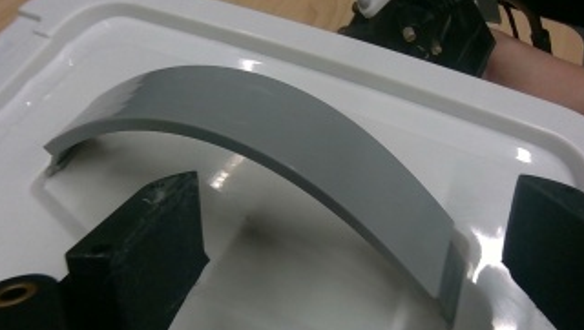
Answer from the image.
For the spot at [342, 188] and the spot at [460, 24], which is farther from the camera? the spot at [460, 24]
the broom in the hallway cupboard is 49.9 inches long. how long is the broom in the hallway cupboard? it's 49.9 inches long.
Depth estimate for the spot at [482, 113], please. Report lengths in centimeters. 14.7 cm
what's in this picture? a curved grey strip arches over a glossy white plastic surface, with two dark jaws in the foreground and some wood behind.
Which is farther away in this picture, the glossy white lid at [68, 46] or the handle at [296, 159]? the glossy white lid
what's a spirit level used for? it's used to check whether a surface is perfectly horizontal or vertical.
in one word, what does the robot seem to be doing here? grasping
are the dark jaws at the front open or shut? they're open.
